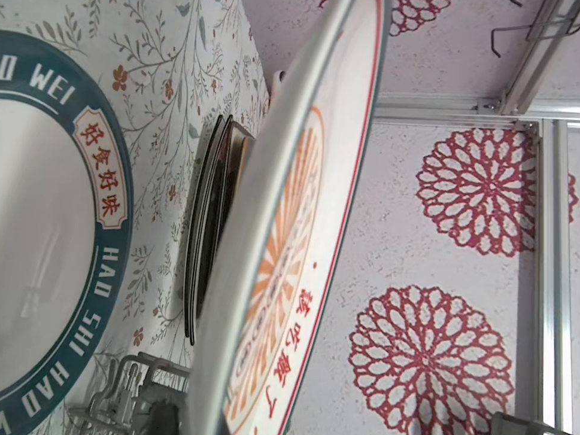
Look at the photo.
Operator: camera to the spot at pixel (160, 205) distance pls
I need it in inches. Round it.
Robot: Close to 14 inches.
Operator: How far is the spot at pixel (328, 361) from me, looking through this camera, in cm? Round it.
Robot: Looks like 68 centimetres.
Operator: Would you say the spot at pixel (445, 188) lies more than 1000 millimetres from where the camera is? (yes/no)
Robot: No.
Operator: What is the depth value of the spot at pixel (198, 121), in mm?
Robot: Depth: 414 millimetres.
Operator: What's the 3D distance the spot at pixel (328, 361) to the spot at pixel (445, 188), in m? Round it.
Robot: roughly 0.33 metres
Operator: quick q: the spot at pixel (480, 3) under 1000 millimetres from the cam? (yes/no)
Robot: Yes.
